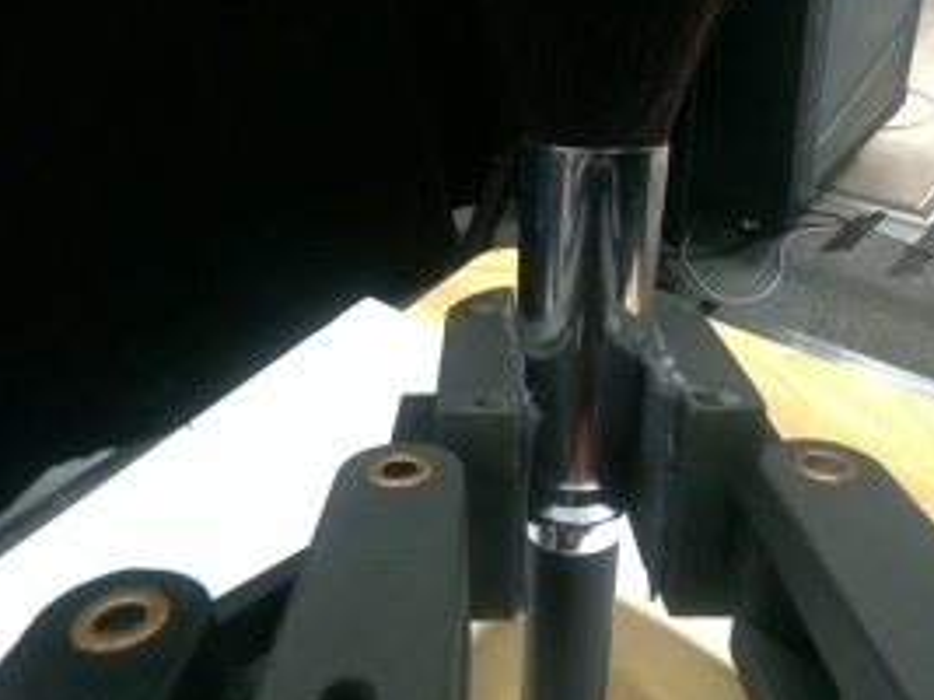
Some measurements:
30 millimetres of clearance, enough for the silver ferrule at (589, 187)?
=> Yes.
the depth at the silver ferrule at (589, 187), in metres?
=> ~0.086 metres.
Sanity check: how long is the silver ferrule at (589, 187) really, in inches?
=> ~2.0 inches.
